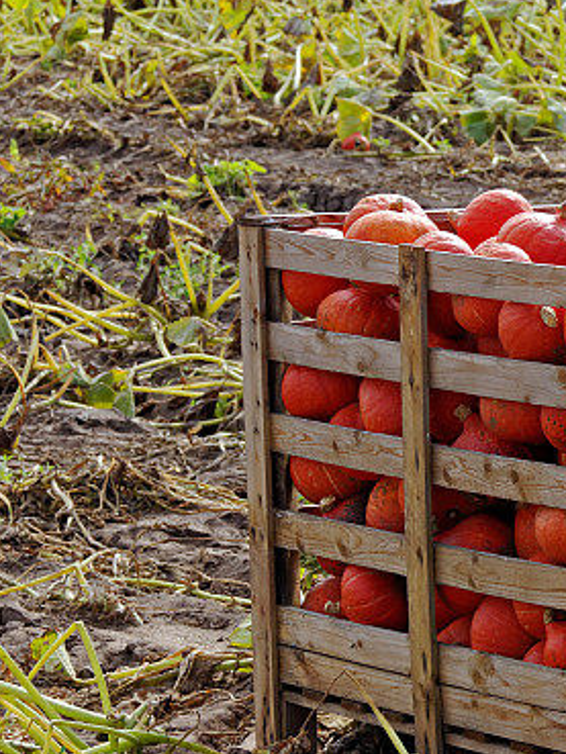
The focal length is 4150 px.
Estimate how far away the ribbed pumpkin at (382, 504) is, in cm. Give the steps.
Endpoints: (385, 476), (385, 530)
Physical size ≈ 8.7 cm
Apparent size = 530 - 476 = 54 px
Depth = focal length × physical size / apparent size = 4150 × 8.7 / 54 = 668.6 cm
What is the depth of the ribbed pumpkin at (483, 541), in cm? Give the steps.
Endpoints: (469, 515), (468, 615)
Physical size ≈ 15.2 cm
Apparent size = √((469 - 468)² + (615 - 515)²) = 100 px
Depth = focal length × physical size / apparent size = 4150 × 15.2 / 100 = 630.8 cm
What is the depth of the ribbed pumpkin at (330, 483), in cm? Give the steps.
Endpoints: (288, 469), (364, 487)
Physical size ≈ 12.7 cm
Apparent size = √((364 - 288)² + (487 - 469)²) = 78 px
Depth = focal length × physical size / apparent size = 4150 × 12.7 / 78 = 675.7 cm
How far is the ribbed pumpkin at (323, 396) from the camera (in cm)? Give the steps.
Endpoints: (280, 384), (357, 399)
Physical size ≈ 12.7 cm
Apparent size = √((357 - 280)² + (399 - 384)²) = 78 px
Depth = focal length × physical size / apparent size = 4150 × 12.7 / 78 = 675.7 cm
